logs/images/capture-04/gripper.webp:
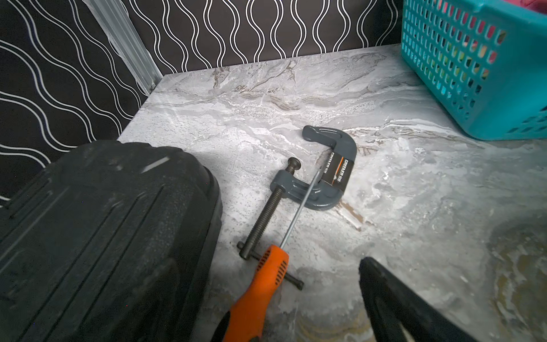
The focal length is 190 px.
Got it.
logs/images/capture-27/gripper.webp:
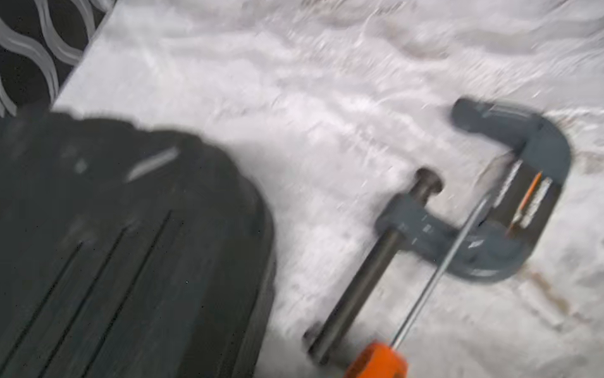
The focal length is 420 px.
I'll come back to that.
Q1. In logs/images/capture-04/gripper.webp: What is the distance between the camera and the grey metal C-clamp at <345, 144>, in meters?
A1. 0.201

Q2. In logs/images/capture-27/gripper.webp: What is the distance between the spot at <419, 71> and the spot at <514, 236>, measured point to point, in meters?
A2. 0.125

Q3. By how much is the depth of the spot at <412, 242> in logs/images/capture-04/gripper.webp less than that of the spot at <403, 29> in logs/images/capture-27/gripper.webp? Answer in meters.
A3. 0.147

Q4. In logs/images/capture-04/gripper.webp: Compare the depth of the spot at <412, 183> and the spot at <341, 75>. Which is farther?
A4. spot at <341, 75>

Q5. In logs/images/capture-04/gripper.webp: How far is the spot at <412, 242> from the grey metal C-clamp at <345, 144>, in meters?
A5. 0.097

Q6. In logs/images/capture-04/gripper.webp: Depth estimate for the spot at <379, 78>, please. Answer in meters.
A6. 0.285

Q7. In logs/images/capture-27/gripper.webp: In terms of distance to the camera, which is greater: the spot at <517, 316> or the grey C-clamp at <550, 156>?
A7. grey C-clamp at <550, 156>

